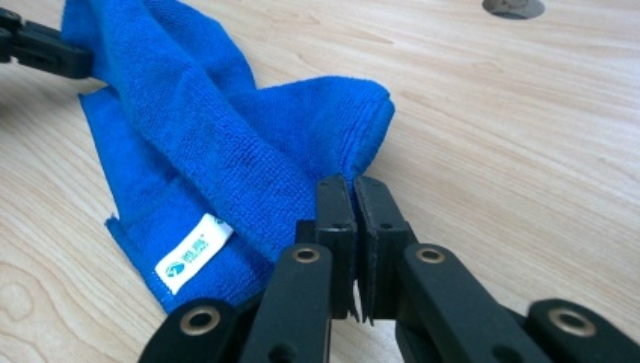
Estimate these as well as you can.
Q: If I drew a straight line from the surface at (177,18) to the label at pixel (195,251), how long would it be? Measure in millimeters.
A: 172 millimeters.
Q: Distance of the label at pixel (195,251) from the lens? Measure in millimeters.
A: 153 millimeters.
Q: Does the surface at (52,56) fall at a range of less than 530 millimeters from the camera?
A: Yep.
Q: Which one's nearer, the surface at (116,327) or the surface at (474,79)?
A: The surface at (116,327).
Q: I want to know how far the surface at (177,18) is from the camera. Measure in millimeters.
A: 230 millimeters.
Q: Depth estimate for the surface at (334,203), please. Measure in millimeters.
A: 89 millimeters.
